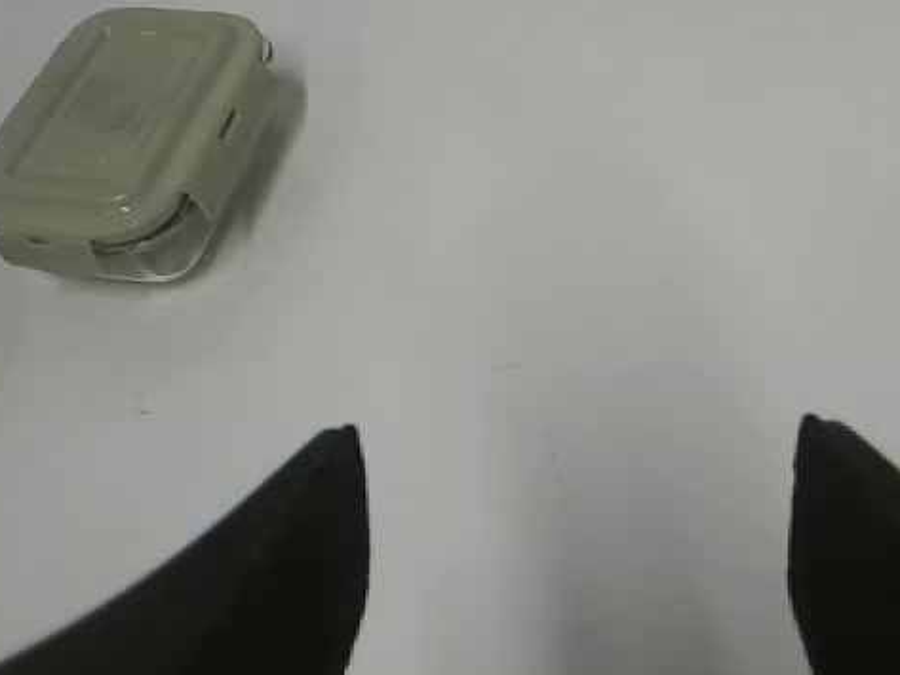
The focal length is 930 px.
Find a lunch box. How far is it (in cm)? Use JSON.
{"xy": [124, 141], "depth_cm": 39.4}
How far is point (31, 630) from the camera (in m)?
0.339
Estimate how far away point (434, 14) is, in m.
0.532
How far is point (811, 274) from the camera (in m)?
0.410
